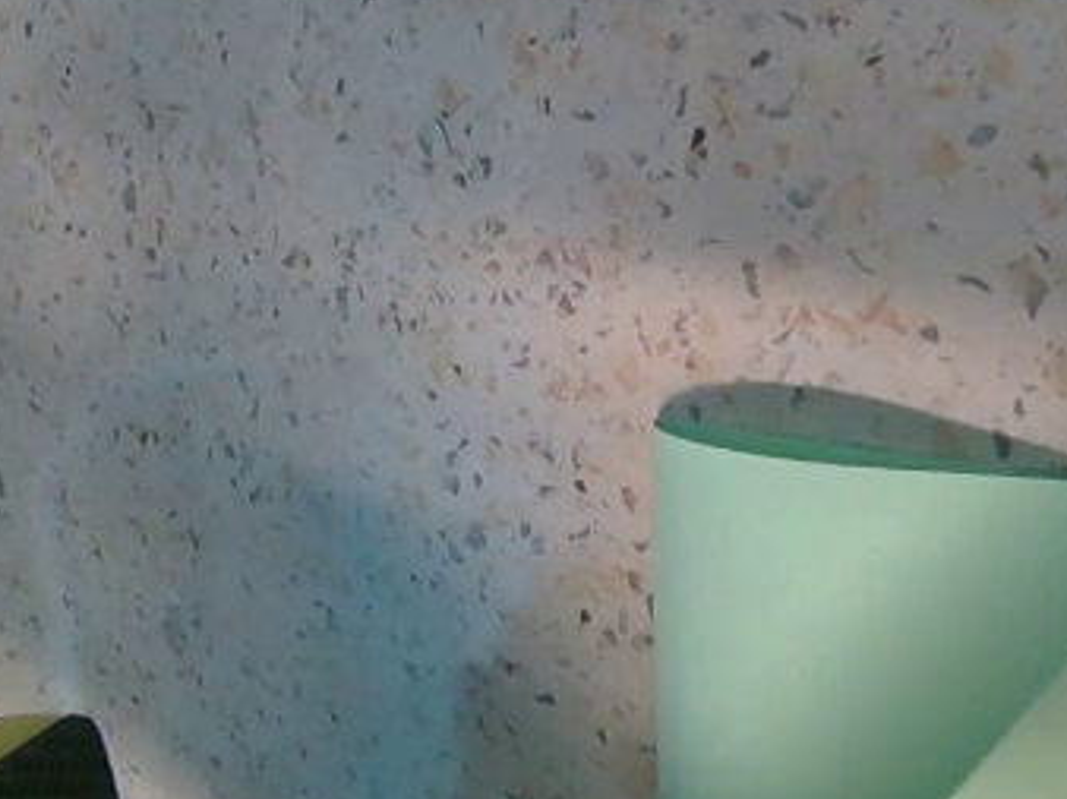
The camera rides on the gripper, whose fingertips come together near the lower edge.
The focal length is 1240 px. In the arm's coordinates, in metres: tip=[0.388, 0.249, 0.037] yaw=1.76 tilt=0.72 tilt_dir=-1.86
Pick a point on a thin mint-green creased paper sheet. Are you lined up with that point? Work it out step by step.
Thin mint-green creased paper sheet: at (970, 693)
Spot straight below the gripper: (883, 659)
Offset right in the picture ≈ 0.009 m
Offset up in the picture ≈ -0.002 m
Picture right, in the arm's axes = (cos(yaw), sin(yaw)) = (cos(1.76), sin(1.76)) = (-0.188, 0.982)
Picture up, in the arm's axes = (-sin(yaw), cos(yaw)) = (-0.982, -0.188)
Move = offset right * picture right + offset up * picture up = 0.009 * (-0.188, 0.982) + (-0.002) * (-0.982, -0.188) = (0.000, 0.009) m
Target = tip + move = (0.388, 0.249) + (0.000, 0.009) = (0.388, 0.258) m
Length of the move = sqrt(0.000^2 + 0.009^2) = 0.009 m
Lined up (within 0.02 m)? 0.009 < 0.02, so yes
